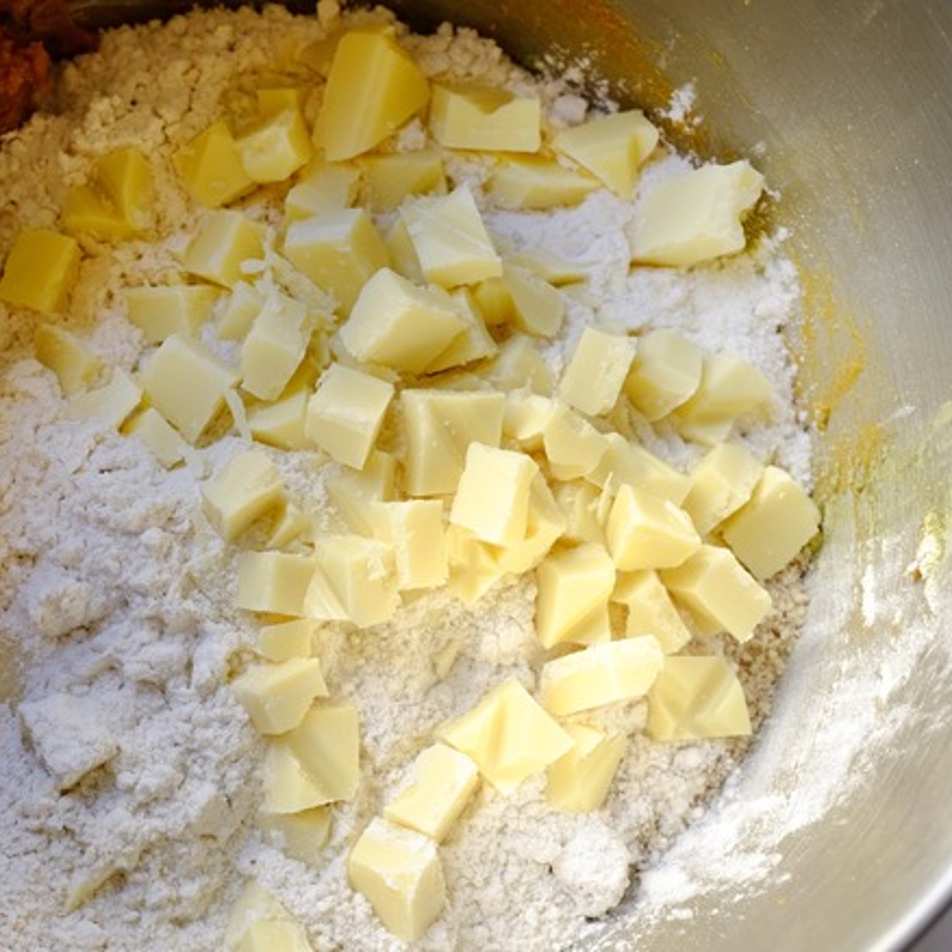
Give the depth of the pale yellow butter cube located at (401, 322) relative to the camera. Answer in a sentence.
The pale yellow butter cube located at (401, 322) is at a depth of 29.0 cm.
From this photo, how wide is the pale yellow butter cube located at (401, 322)? Answer in a sentence.
Width-wise, the pale yellow butter cube located at (401, 322) comes in at 1.8 cm.
